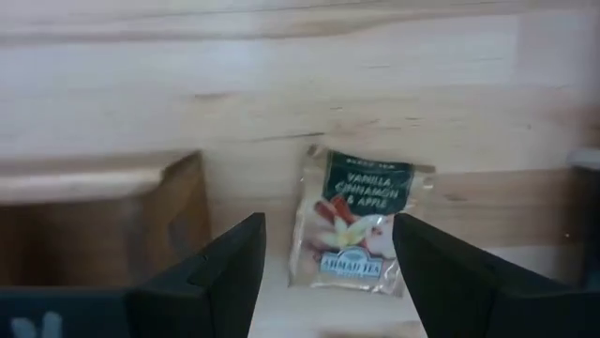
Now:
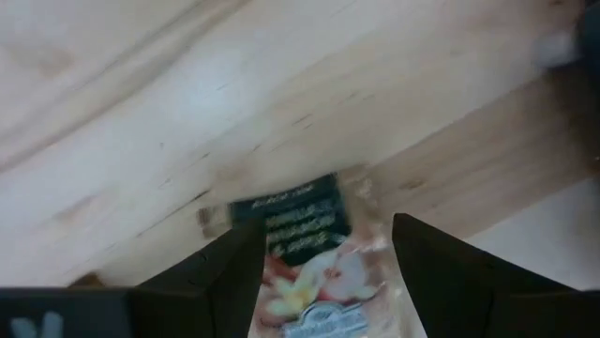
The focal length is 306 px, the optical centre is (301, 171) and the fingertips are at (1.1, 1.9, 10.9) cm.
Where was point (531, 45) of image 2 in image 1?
[572, 147]
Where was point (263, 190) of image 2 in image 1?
[361, 153]
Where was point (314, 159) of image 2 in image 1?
[408, 148]
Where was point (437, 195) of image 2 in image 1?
[464, 212]
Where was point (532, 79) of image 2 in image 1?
[561, 168]
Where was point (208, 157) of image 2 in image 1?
[337, 110]
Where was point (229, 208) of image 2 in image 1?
[329, 155]
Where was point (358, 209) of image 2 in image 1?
[416, 197]
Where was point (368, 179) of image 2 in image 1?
[432, 180]
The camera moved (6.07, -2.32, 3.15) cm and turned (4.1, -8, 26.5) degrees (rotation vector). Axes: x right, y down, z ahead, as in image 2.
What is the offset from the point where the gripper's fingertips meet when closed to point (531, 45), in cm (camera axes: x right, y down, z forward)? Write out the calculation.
In image 1: (572, 147)
Lens distortion: small
With the camera's turn undone = (572, 147) rotated by (-4.1, 8, -26.5) degrees = (610, 23)
Shift in x = 610 - 531 = 79 px
Pixels from centre = 610 - 301 = 309 px
Depth = (focal length · move right - pixels from centre · move ahead) / shift = (306 · 6.07 - 309 · 3.15) / 79 = (1857.42 - 973.35) / 79 = 884.07 / 79 = 11.2 cm
Right of the camera = (x - centre x) · depth / focal length = (531 - 301) · 11.2 / 306 = 8.4 cm
Down from the camera = (y - centre y) · depth / focal length = (45 - 171) · 11.2 / 306 = -4.6 cm
From the fingertips = (right, down, depth) - fingertips = (8.4, -4.6, 11.2) - (1.1, 1.9, 10.9) = (7.3, -6.5, 0.3) cm
Would closing now pinch that exact spot? no
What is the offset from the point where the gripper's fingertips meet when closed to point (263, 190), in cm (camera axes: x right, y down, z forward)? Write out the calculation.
In image 1: (361, 153)
Lens distortion: small
With the camera's turn undone = (361, 153) rotated by (-4.1, 8, -26.5) degrees = (395, 138)
Shift in x = 395 - 263 = 132 px
Pixels from centre = 395 - 301 = 94 px
Depth = (focal length · move right - pixels from centre · move ahead) / shift = (306 · 6.07 - 94 · 3.15) / 132 = (1857.42 - 296.1) / 132 = 1561.32 / 132 = 11.8 cm
Right of the camera = (x - centre x) · depth / focal length = (263 - 301) · 11.8 / 306 = -1.5 cm
Down from the camera = (y - centre y) · depth / focal length = (190 - 171) · 11.8 / 306 = 0.7 cm
From the fingertips = (right, down, depth) - fingertips = (-1.5, 0.7, 11.8) - (1.1, 1.9, 10.9) = (-2.6, -1.2, 0.9) cm
Would closing now pinch that exact spot? maybe
